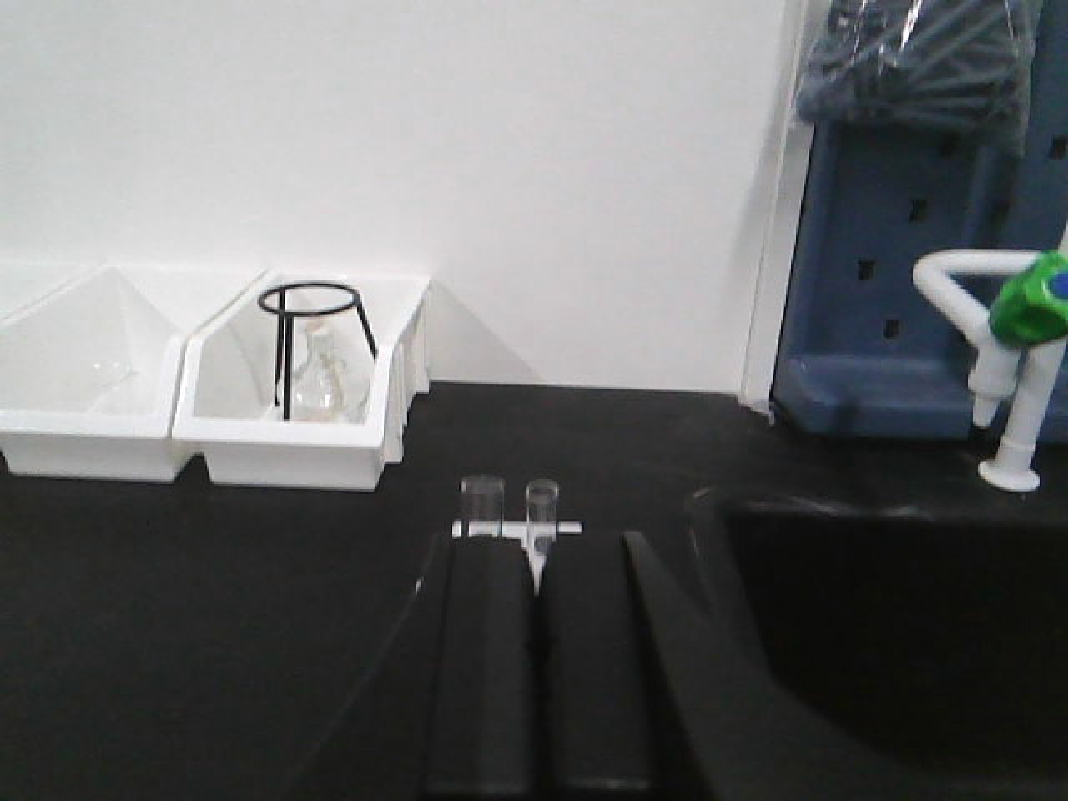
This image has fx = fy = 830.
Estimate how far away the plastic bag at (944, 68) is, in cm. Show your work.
Real size: about 16.0 cm
Opposite edges: (811, 55), (1030, 77)
Apparent size = sqrt((1030 - 811)^2 + (77 - 55)^2) = 220 px
Distance = focal length * real size / apparent size = 830 * 16.0 / 220 = 60.4 cm
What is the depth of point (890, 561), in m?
0.644
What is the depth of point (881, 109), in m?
0.631
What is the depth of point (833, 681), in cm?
69.3
